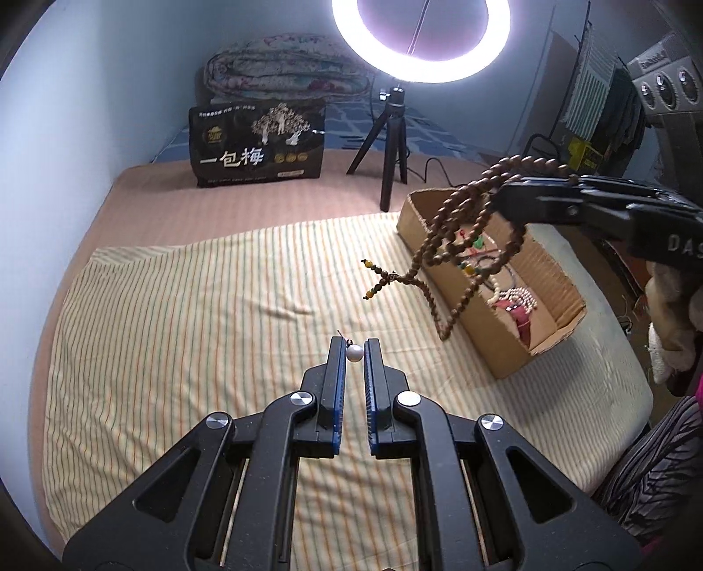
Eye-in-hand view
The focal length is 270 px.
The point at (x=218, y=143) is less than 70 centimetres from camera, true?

Yes

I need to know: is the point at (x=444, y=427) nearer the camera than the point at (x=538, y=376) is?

Yes

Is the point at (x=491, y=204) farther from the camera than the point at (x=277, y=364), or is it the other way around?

The point at (x=277, y=364)

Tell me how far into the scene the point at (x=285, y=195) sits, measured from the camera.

Approximately 42.2 centimetres

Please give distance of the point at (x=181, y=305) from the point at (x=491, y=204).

Approximately 29.8 centimetres

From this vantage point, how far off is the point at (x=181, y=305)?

Approximately 25.4 centimetres

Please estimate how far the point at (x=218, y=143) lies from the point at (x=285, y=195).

Approximately 15.2 centimetres

